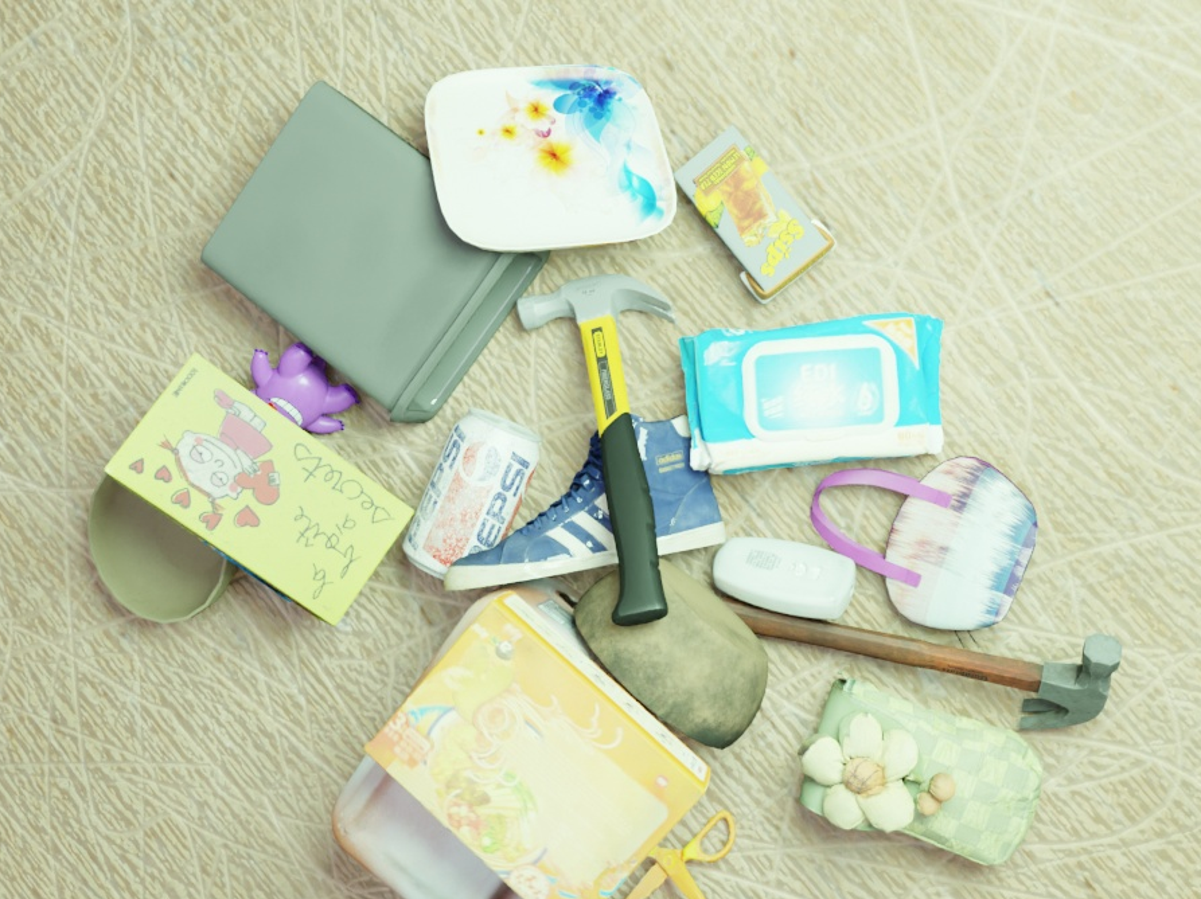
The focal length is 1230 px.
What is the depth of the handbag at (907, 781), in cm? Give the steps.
Edge pixels: (805, 744), (1032, 820)
Physical size parallel to the image plane ≈ 18.6 cm
Size in the image = √((1032 − 805)² + (820 − 744)²) = 239 px
Depth = focal length × physical size / size in the image = 1230 × 18.6 / 239 = 95.7 cm
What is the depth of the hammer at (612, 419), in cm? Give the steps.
Edge pixels: (565, 283), (667, 612)
Physical size parallel to the image plane ≈ 26.4 cm
Size in the image = √((667 − 565)² + (612 − 283)²) = 344 px
Depth = focal length × physical size / size in the image = 1230 × 26.4 / 344 = 94.4 cm
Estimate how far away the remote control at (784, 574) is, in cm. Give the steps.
Edge pixels: (713, 560), (854, 590)
Physical size parallel to the image plane ≈ 11.6 cm
Size in the image = √((854 − 713)² + (590 − 560)²) = 144 px
Depth = focal length × physical size / size in the image = 1230 × 11.6 / 144 = 99.1 cm
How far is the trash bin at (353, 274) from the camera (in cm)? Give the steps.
Edge pixels: (257, 166), (483, 349)
Physical size parallel to the image plane ≈ 24.3 cm
Size in the image = √((483 − 257)² + (349 − 166)²) = 291 px
Depth = focal length × physical size / size in the image = 1230 × 24.3 / 291 = 102.7 cm
